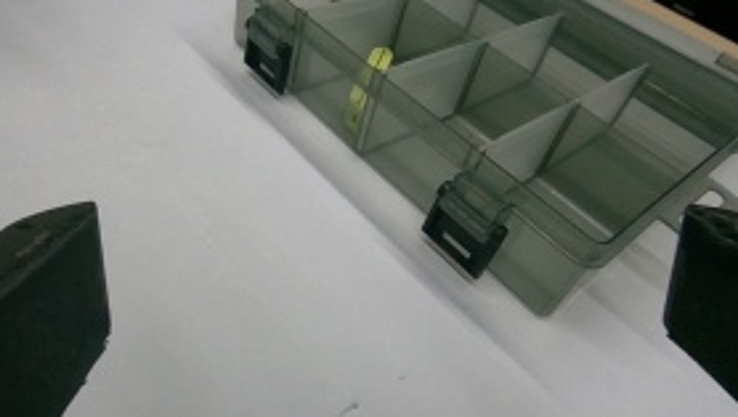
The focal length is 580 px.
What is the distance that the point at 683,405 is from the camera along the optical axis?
19.3 cm

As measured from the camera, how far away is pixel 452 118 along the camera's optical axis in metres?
0.273

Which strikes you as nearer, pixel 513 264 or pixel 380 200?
pixel 513 264

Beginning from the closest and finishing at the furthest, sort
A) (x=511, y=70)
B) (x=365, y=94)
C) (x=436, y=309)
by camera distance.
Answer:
1. (x=436, y=309)
2. (x=365, y=94)
3. (x=511, y=70)

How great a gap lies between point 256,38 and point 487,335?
0.154 meters

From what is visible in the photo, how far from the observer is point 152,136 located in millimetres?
222

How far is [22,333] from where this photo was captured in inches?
2.53

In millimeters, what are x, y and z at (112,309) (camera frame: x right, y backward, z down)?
(-76, -168, 30)

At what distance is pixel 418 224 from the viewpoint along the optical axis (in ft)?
0.727

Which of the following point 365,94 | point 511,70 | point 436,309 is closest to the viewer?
point 436,309

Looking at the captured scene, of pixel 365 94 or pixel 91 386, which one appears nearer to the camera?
pixel 91 386

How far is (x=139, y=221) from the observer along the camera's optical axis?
19.3 centimetres

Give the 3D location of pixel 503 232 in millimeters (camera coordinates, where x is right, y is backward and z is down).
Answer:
(42, -187, 7)

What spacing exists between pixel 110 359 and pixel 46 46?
16.2 centimetres

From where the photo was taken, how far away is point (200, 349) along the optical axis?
6.55 inches

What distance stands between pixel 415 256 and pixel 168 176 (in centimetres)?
9.5

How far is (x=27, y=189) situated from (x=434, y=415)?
0.497 ft

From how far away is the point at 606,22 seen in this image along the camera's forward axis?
1.279 ft

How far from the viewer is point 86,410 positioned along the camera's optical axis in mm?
147

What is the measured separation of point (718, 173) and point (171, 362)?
0.272 metres

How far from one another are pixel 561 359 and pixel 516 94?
0.363 feet

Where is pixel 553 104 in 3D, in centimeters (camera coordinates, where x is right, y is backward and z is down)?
(7.4, -23.6, -4.2)
